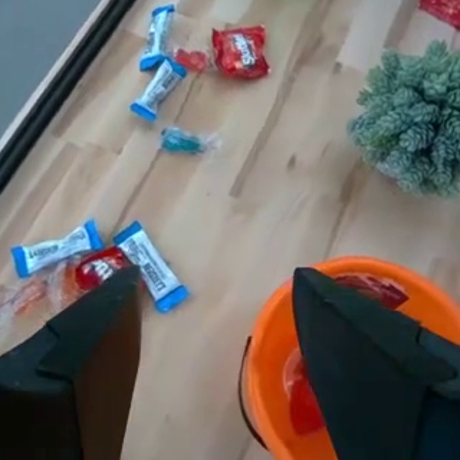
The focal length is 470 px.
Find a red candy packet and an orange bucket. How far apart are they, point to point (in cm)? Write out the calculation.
Red candy packet: at (237, 43), depth ~ 56.7 cm
Orange bucket: at (429, 306), depth ~ 34.6 cm
Difference in the image plane ~ 29.6 cm
Depth difference = 56.7 - 34.6 = 22.1 cm
Distance = sqrt(difference in the image plane**2 + depth difference**2) = sqrt(29.6**2 + 22.1**2) = 36.9 cm
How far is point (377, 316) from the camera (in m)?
0.08
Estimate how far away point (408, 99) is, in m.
0.41
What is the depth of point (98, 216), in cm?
50.9
